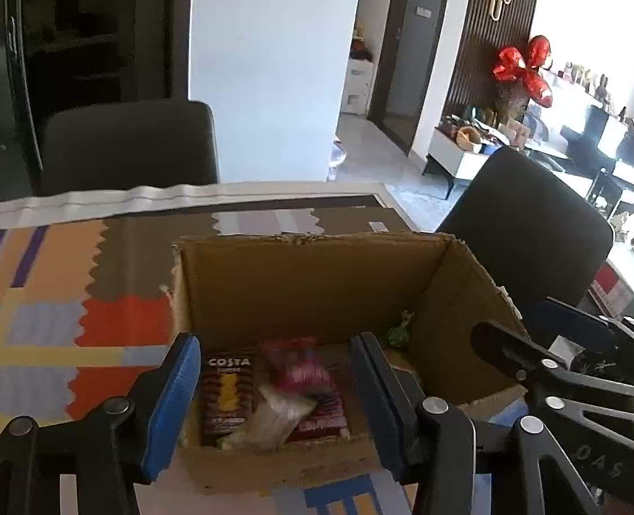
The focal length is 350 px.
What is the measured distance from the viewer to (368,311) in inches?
12.82

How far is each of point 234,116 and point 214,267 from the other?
1.14 metres

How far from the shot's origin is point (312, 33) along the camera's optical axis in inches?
42.18

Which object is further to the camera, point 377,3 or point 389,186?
point 377,3

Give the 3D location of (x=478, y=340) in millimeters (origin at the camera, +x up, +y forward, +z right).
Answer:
(-41, 154, 80)

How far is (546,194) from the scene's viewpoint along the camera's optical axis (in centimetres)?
61.9

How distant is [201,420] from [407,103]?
3484 millimetres

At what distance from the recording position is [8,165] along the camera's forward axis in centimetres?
109.2

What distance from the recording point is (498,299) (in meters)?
0.24

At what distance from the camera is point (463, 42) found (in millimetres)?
1894

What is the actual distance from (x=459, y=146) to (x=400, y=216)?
1.81 metres

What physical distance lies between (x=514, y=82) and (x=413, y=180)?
3.765ft

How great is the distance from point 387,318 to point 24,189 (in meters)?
1.75

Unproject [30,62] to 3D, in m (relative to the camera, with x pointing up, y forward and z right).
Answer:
(1.820, 1.942, -2.558)

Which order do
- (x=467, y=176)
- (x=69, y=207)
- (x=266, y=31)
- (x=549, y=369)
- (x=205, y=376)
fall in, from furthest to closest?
(x=467, y=176) > (x=266, y=31) > (x=69, y=207) > (x=205, y=376) > (x=549, y=369)

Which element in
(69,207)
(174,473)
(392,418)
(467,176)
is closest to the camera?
(392,418)

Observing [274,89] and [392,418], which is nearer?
[392,418]

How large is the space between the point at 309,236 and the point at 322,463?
0.513 ft

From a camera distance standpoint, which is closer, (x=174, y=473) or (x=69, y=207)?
(x=174, y=473)

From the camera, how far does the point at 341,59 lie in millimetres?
1170

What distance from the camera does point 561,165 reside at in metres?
2.53

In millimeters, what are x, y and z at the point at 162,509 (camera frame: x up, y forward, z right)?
(-205, 201, -116)

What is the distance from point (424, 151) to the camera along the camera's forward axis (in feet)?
8.26
